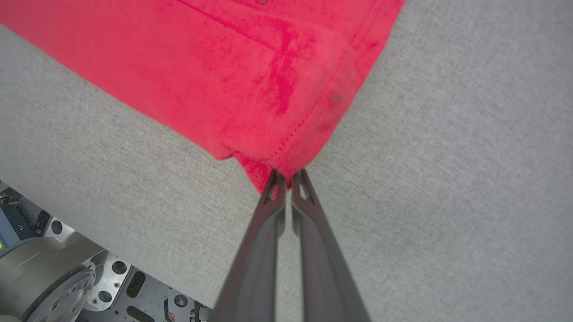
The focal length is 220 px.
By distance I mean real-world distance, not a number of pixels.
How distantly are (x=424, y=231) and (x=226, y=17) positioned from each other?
205 millimetres

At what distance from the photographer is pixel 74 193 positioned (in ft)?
0.578

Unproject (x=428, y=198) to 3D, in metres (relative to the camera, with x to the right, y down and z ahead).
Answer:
(0.104, 0.029, 0.158)

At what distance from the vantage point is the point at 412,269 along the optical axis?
6.53 inches

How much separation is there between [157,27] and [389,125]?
0.564 ft

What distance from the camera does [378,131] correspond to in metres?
0.152

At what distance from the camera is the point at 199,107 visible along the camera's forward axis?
0.497 feet

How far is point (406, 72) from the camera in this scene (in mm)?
147

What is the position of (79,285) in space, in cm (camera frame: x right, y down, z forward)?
(-32.8, 20.4, 33.2)

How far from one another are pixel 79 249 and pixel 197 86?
399 mm

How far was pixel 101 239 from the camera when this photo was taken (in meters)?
0.185

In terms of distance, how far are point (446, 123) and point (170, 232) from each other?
222mm

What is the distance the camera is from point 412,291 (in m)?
0.169

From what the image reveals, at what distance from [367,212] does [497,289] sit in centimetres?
13.2

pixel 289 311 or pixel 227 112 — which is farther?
pixel 289 311

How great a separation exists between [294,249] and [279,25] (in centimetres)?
15.6

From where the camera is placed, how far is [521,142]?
0.154m

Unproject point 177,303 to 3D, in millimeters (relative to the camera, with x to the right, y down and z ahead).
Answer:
(-197, 267, 394)

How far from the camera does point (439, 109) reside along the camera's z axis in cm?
15.0
